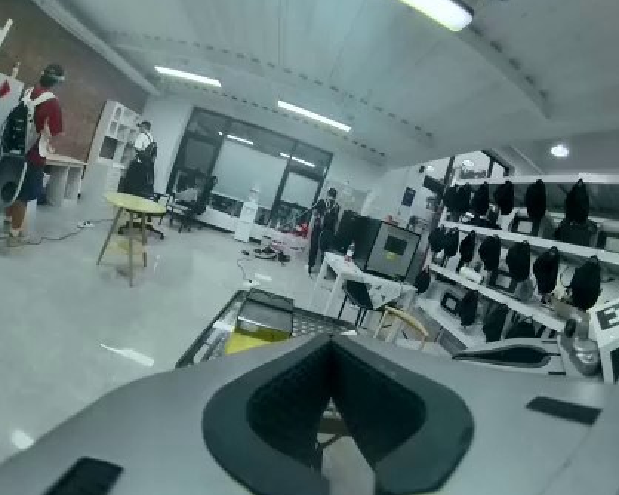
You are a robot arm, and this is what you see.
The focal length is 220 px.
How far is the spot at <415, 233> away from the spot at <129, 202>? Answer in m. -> 2.57
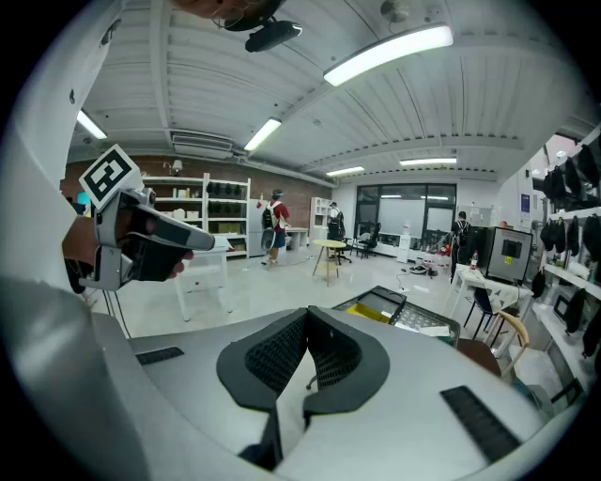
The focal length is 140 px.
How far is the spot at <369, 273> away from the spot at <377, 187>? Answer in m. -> 3.47
